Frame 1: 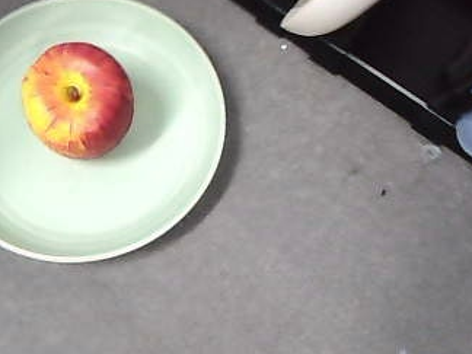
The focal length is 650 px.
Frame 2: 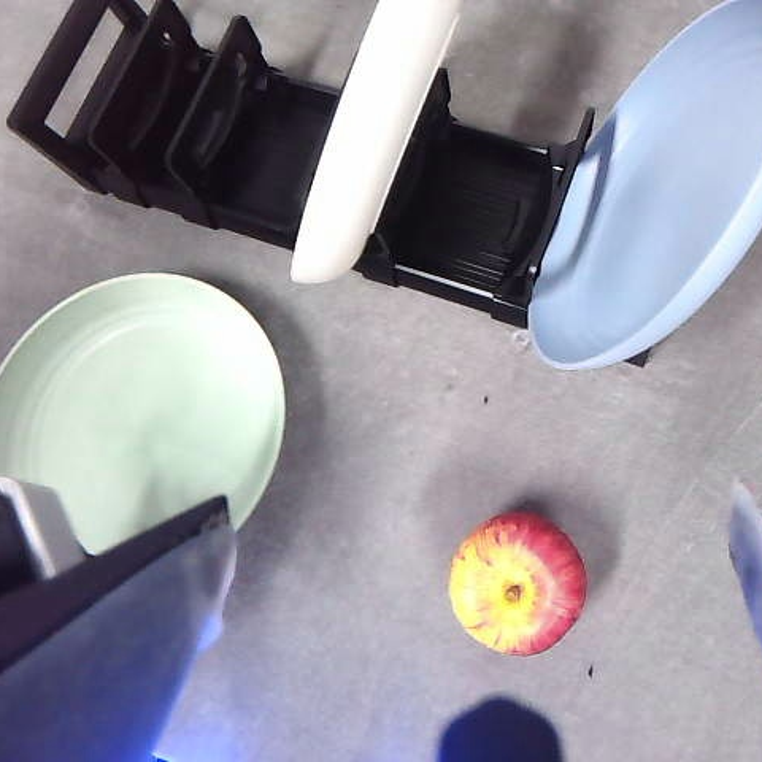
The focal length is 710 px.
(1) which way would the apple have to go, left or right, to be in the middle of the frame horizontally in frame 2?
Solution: left
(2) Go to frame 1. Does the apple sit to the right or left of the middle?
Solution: left
